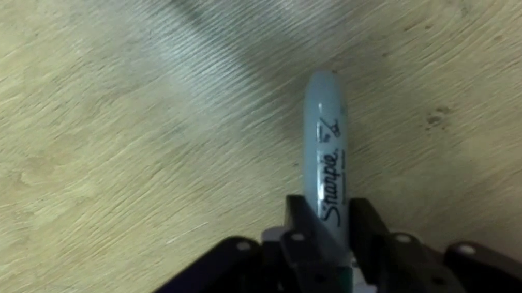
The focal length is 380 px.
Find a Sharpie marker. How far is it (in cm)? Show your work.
Pixel: (326, 135)
Edge pixels: (304, 182), (346, 180)
Apparent size = sqrt((346 - 304)^2 + (182 - 180)^2) = 42 px
Real size: about 1.8 cm
Distance = focal length * real size / apparent size = 380 * 1.8 / 42 = 16.3 cm
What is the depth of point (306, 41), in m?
0.296
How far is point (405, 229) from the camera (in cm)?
30.9
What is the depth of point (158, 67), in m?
0.315
